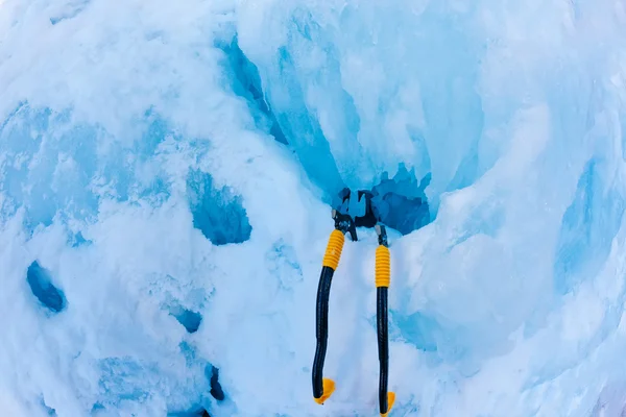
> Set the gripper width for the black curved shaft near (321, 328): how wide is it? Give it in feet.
0.1 feet
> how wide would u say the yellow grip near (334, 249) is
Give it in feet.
0.1 feet
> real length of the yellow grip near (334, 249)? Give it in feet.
0.3 feet
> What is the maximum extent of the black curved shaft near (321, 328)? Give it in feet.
1.0 feet
